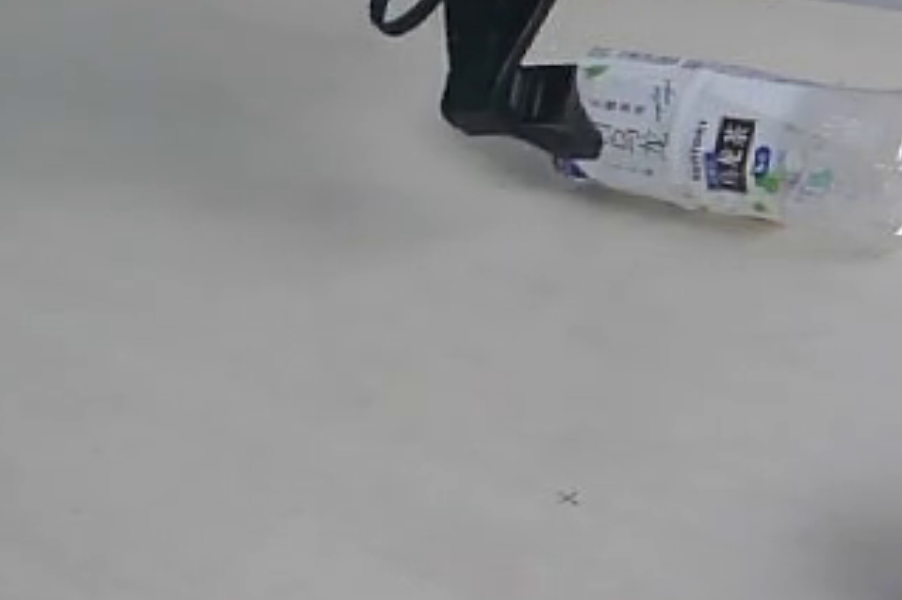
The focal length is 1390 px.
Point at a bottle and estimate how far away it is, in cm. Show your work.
Location: (821, 159)
Edges: (742, 214), (762, 74)
Span in the image = √((762 − 742)² + (214 − 74)²) = 141 px
True span ≈ 5.8 cm
Distance = focal length × true span / span in the image = 1390 × 5.8 / 141 = 57.2 cm
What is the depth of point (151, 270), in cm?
68.7
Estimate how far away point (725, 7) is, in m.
0.75
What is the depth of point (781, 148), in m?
0.58
